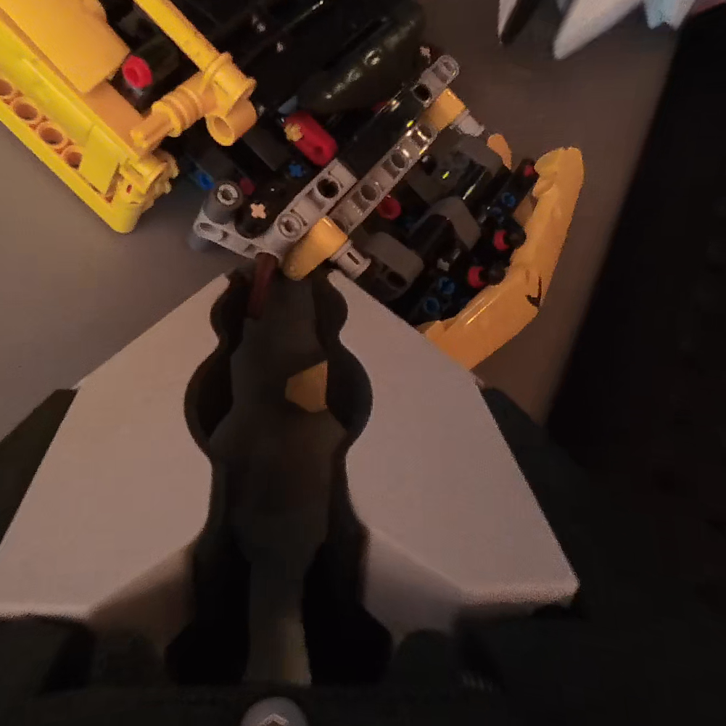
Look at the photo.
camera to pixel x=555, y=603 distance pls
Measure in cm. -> Estimated at 7.0 centimetres.
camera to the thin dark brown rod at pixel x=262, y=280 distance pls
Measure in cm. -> Estimated at 13.6 centimetres.
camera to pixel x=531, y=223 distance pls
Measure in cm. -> Estimated at 17.2 centimetres.
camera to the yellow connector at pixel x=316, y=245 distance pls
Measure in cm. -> Estimated at 13.9 centimetres.
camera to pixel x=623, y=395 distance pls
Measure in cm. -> Estimated at 18.9 centimetres.
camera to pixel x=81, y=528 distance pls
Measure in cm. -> Estimated at 6.9 centimetres.
